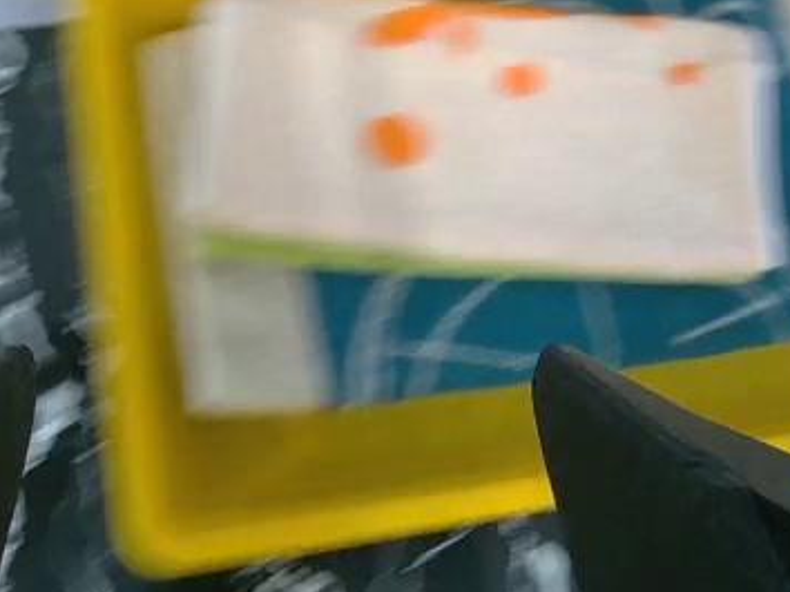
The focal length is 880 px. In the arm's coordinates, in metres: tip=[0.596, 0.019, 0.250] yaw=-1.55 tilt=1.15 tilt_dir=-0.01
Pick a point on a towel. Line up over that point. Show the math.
Towel: at (409, 135)
Spot straight below the gripper: (250, 451)
Offset right in the picture ≈ 0.066 m
Offset up in the picture ≈ 0.130 m
Picture right, in the arm's axes = (cos(yaw), sin(yaw)) = (cos(-1.55), sin(-1.55)) = (0.021, -1.000)
Picture up, in the arm's axes = (-sin(yaw), cos(yaw)) = (1.000, 0.021)
Move = offset right · picture right + offset up · picture up = 0.066 · (0.021, -1.000) + 0.130 · (1.000, 0.021) = (0.131, -0.063) m
Target = tip + move = (0.596, 0.019) + (0.131, -0.063) = (0.727, -0.044) m
Distance to move = √(0.131² + (-0.063)²) = 0.145 m
Lined up before moving (within 0.02 m)? 0.145 ≥ 0.02, so no
